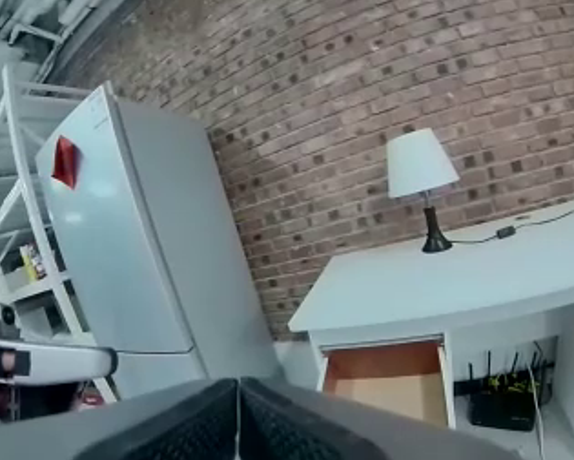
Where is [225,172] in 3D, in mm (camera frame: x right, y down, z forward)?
(-290, -276, 1271)

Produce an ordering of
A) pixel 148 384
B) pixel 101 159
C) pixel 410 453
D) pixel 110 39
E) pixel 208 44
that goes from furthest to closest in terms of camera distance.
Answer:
pixel 110 39, pixel 208 44, pixel 148 384, pixel 101 159, pixel 410 453

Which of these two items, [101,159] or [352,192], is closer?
[101,159]

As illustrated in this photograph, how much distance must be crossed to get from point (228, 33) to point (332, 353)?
1376 millimetres

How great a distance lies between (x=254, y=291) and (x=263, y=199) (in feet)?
1.385

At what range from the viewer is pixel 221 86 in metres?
1.192

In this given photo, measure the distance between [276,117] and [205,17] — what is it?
0.670 m

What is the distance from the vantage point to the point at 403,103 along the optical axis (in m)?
0.986

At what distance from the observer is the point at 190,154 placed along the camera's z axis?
1.028 m

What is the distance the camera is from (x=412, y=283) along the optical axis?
67.0 centimetres

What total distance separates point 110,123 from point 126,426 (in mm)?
846

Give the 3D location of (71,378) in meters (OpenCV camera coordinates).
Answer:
(-0.159, 0.113, 0.152)

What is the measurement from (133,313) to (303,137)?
0.932m

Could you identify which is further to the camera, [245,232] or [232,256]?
[245,232]

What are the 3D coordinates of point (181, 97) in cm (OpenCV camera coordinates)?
(-52.2, -68.4, 126.6)

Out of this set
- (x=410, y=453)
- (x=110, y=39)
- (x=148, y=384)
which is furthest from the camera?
(x=110, y=39)

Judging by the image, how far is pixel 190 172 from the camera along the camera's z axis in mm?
1002

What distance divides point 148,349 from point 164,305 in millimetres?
218

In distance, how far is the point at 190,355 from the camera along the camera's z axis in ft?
2.475

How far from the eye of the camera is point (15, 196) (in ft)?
2.776

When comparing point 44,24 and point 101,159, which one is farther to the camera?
point 44,24

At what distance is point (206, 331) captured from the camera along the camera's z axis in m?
0.858

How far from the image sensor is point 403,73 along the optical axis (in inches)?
37.87
